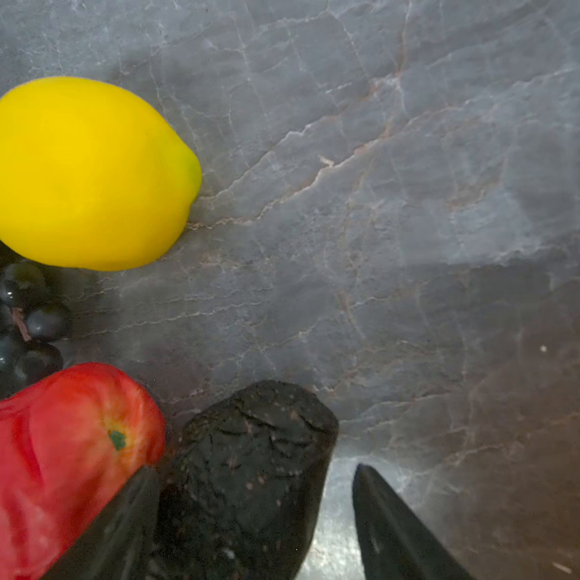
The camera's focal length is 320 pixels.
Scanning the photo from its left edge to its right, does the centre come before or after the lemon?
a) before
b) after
b)
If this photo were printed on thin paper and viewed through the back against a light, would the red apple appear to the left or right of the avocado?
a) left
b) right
b)
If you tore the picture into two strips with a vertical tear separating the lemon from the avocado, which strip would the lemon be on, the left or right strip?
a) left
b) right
a)
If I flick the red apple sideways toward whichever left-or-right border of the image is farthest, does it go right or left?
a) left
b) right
b)
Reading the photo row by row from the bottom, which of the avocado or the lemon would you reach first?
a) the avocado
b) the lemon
a)
